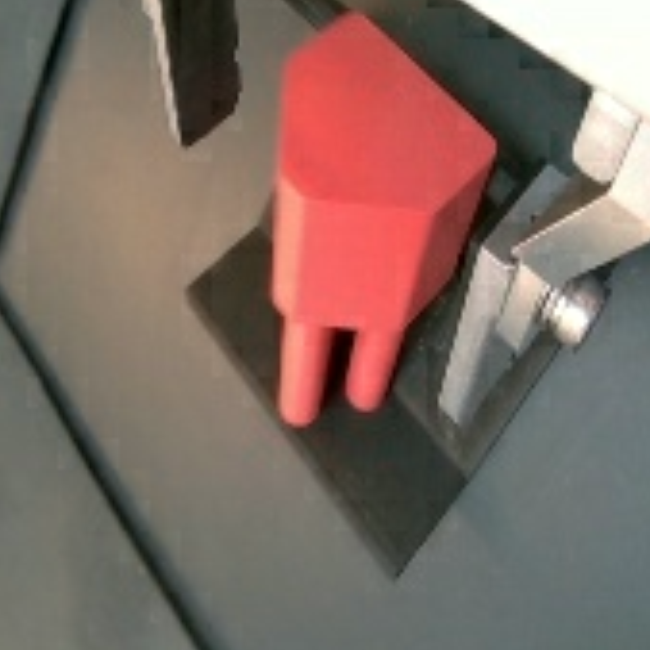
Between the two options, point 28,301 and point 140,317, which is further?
point 28,301

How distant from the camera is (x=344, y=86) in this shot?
0.157m

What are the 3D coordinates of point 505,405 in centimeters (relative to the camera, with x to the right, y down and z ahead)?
(6.4, 2.2, 21.8)

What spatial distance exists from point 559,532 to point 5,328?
31.8cm

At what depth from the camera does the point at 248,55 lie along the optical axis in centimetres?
26.9

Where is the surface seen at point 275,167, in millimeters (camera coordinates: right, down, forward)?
(-22, -52, 266)

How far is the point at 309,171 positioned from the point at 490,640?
163 millimetres

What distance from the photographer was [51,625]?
0.294 meters

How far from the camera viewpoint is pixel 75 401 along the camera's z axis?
0.341m

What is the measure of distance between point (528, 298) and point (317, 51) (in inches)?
3.45

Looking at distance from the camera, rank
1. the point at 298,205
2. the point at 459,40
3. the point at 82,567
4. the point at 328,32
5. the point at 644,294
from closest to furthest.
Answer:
the point at 298,205
the point at 328,32
the point at 644,294
the point at 459,40
the point at 82,567

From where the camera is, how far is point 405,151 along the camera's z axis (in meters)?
0.150

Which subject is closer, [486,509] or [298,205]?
[298,205]

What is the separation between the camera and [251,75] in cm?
26.9

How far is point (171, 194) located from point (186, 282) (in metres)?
0.034

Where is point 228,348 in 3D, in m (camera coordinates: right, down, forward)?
(-0.039, 0.007, 0.239)

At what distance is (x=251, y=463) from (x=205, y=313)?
0.067 metres

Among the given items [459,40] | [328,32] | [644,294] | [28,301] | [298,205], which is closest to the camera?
[298,205]

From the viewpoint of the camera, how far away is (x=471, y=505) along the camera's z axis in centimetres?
23.3

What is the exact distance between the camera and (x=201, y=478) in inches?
11.74

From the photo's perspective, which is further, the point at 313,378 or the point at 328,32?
the point at 313,378

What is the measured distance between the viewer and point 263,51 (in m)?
0.265

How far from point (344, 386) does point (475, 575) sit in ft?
0.245
